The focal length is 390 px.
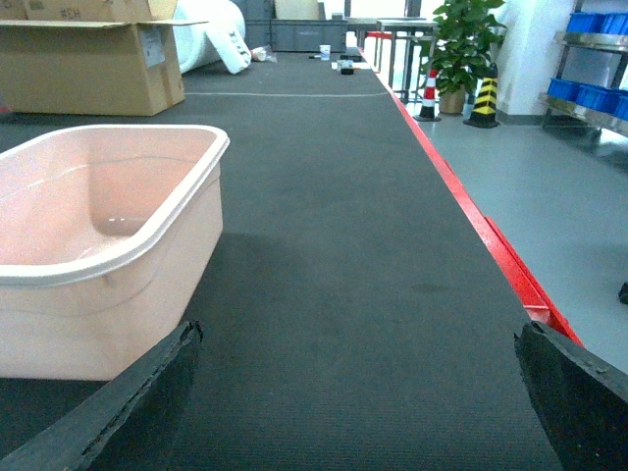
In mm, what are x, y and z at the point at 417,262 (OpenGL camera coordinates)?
(127, -24, -514)

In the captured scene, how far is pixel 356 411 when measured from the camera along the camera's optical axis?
32.8 cm

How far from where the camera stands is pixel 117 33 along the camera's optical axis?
1.052m

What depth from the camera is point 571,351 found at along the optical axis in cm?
8.2

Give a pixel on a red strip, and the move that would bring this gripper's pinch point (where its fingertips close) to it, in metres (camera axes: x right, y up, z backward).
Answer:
(491,245), offset (0.231, 0.020, -0.450)

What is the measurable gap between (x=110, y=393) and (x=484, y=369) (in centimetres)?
35.8

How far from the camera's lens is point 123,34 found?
1054mm

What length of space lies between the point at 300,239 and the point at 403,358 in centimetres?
24.7

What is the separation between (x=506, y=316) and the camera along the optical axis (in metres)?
0.424

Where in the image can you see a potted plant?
(462, 39)

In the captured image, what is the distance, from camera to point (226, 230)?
58.8cm

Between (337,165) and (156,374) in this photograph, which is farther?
(337,165)

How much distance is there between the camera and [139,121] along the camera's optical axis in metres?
1.138

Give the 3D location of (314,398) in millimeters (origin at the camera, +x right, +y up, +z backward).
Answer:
(-5, -134, -339)

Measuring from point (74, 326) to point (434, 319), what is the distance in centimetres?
33.1

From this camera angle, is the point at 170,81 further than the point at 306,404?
Yes

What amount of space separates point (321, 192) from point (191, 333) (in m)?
0.624

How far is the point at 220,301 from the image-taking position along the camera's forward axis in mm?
443
